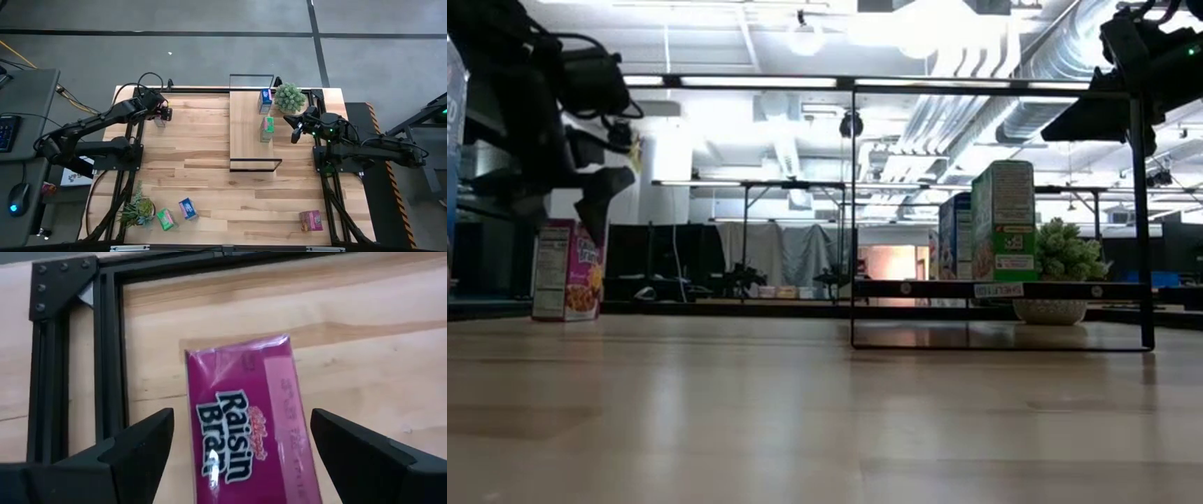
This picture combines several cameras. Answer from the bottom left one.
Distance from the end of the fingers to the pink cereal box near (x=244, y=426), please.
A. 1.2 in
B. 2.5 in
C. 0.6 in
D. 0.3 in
A
